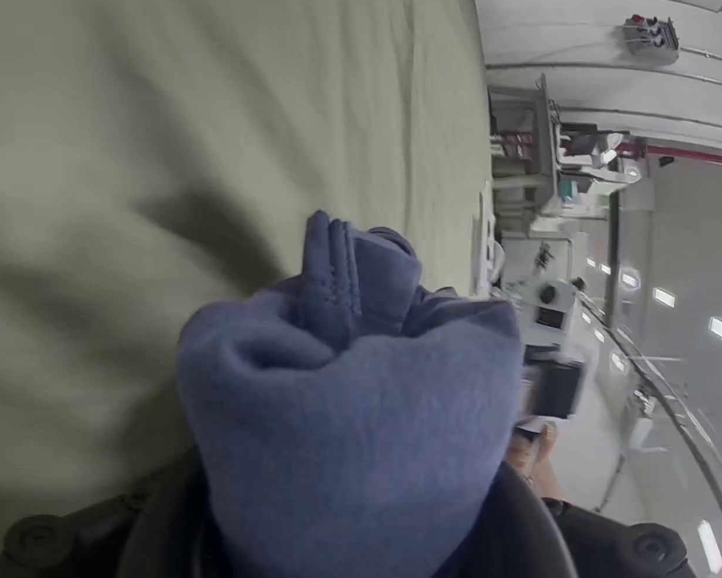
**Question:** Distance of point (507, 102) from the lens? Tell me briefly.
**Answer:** About 1.94 m from the camera.

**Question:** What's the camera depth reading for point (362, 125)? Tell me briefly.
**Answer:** Depth: 0.17 m.

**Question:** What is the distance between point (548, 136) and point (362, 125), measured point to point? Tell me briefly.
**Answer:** Approximately 1.78 m.

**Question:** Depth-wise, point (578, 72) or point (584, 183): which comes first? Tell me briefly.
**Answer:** Point (578, 72) is in front.

